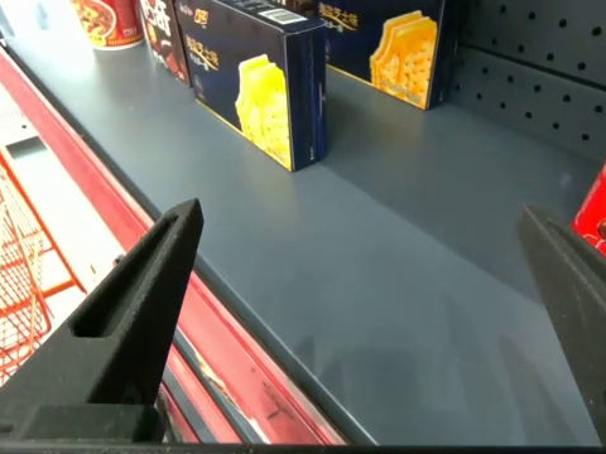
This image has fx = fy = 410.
The spot at pixel x=92, y=180 or the shelf at x=410, y=290: which one is nearer the camera? Use a full sentence. Of the two, the spot at pixel x=92, y=180 and the shelf at x=410, y=290, the one nearest the camera is the shelf at x=410, y=290.
How far does the camera sit from the spot at pixel x=149, y=344? Measure in centimeters. Use a full sentence. The spot at pixel x=149, y=344 appears at a camera distance of 8.9 cm.
Which one's nearer, the spot at pixel x=438, y=419 or the spot at pixel x=471, y=212? Use a full sentence. Weighing the spot at pixel x=438, y=419 against the spot at pixel x=471, y=212 for camera distance, the nearer is the spot at pixel x=438, y=419.
